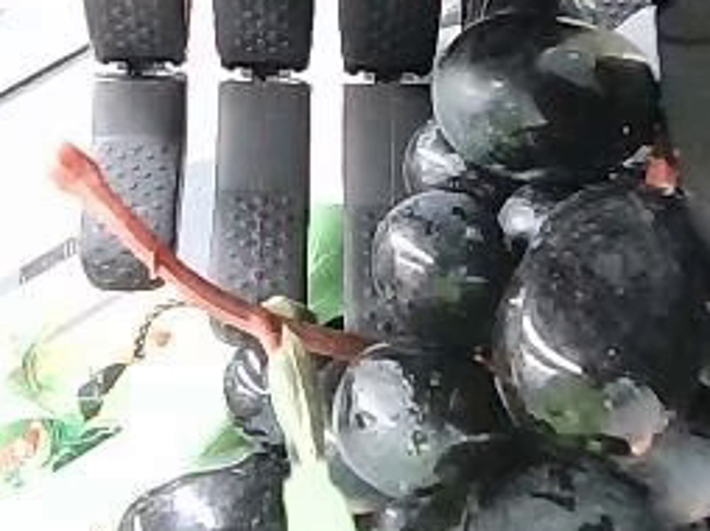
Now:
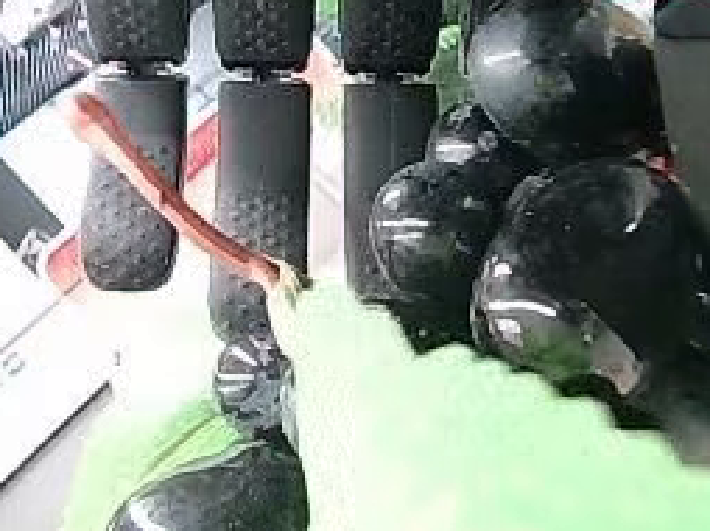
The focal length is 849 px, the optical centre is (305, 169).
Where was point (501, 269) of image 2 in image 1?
moved
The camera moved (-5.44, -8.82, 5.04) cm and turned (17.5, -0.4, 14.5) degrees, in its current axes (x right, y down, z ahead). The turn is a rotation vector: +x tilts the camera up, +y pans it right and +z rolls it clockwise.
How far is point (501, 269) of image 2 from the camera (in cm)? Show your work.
Same point in image 1: it moved, so can't triangulate
Depth by eye ≈ 8.9 cm
